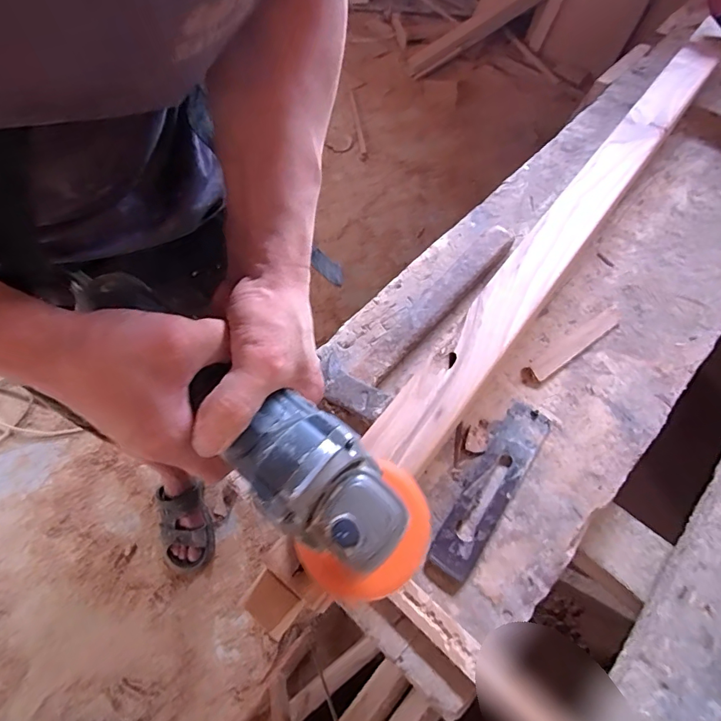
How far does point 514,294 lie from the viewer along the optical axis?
433mm

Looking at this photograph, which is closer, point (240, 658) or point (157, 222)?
point (157, 222)

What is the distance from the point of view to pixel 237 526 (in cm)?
103.1

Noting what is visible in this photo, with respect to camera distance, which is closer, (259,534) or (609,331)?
(609,331)

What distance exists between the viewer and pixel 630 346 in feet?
1.58

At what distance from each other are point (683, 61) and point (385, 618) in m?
0.81

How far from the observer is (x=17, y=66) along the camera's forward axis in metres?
0.18

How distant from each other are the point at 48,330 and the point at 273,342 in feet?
0.38

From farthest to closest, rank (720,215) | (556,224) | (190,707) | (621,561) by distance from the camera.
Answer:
(190,707), (720,215), (556,224), (621,561)

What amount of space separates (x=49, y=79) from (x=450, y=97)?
6.484 feet

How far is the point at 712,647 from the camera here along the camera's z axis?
34.8cm

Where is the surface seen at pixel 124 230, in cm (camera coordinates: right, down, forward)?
(-21.0, -11.6, 40.3)

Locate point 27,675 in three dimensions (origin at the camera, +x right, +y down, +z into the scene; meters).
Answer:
(-0.674, 0.638, 0.920)

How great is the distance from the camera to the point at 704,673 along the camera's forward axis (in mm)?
343

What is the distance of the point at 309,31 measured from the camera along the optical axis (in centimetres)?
26.9

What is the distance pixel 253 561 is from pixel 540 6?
7.679 feet

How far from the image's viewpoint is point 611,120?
658 mm

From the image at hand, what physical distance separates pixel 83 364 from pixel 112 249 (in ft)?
0.70

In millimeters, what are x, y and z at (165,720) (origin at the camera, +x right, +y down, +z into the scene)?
(-374, 689, 870)

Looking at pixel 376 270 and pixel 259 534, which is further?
pixel 376 270

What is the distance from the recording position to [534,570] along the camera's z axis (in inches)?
14.80

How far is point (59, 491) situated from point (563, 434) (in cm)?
115.4

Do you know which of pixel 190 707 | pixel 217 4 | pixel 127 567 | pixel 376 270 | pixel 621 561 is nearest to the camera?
pixel 217 4
